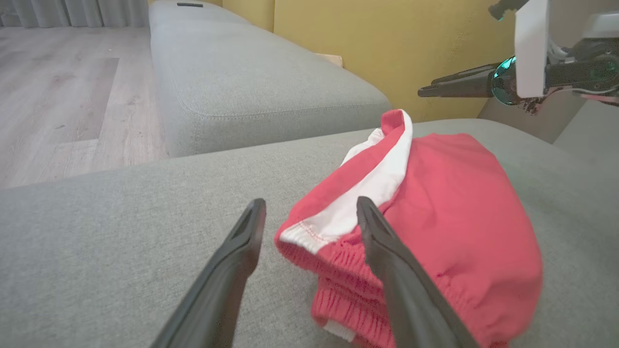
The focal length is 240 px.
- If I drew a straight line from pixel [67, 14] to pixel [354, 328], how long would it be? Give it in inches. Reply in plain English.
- The distance separating pixel [67, 14] and pixel [354, 328] is roughly 148.4 in.
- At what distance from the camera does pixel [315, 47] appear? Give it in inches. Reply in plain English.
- The image puts pixel [315, 47] at a depth of 39.8 in.
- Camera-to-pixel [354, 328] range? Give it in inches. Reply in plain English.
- The camera sees pixel [354, 328] at a depth of 4.2 in.
